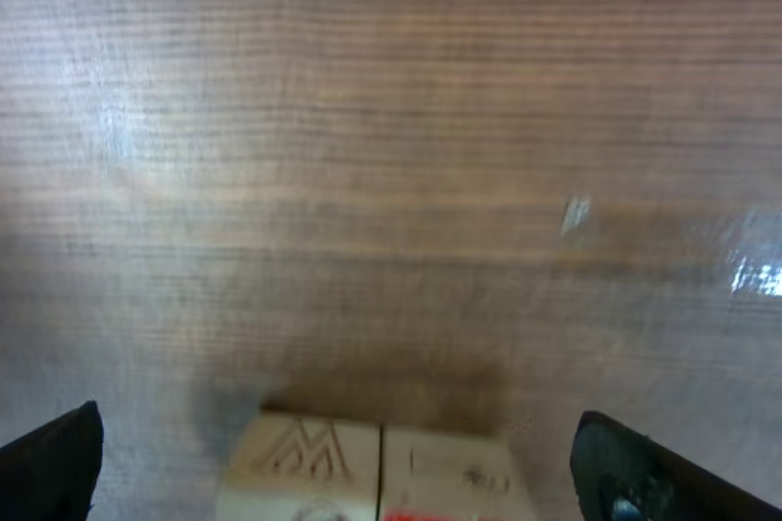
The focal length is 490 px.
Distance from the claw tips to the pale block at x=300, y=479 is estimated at 1.1 cm.
